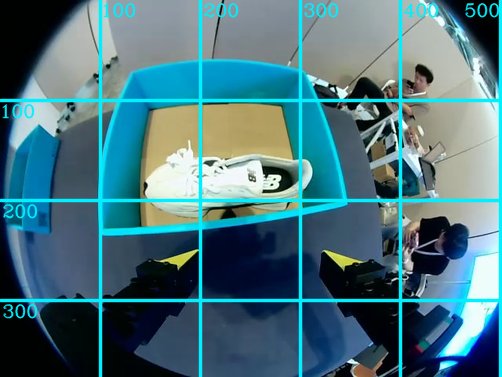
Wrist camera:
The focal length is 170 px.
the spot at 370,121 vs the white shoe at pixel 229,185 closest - the white shoe at pixel 229,185
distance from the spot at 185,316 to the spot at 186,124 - 42.7 centimeters
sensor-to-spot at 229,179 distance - 23.7 centimeters
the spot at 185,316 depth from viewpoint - 25.2 centimeters
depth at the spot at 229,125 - 35.9 centimeters
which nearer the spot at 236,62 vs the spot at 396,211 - the spot at 236,62
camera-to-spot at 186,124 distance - 32.9 centimeters
